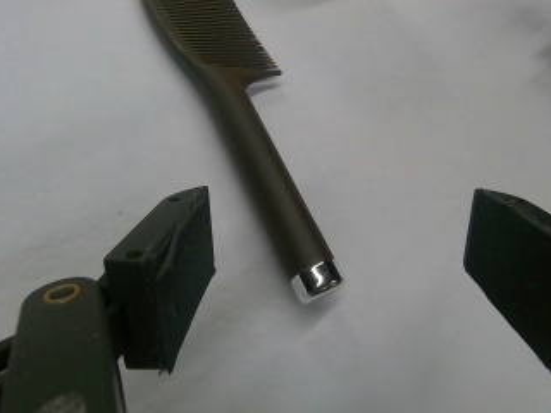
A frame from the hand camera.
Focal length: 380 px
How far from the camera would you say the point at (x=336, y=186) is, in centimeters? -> 18.0 cm from the camera.
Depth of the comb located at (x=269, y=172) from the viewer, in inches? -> 6.1 in.
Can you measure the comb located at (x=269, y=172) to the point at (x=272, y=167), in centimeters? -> Around 0.3 cm.
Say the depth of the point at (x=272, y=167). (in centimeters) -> Maybe 15.5 cm.
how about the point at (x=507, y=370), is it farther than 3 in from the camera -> yes
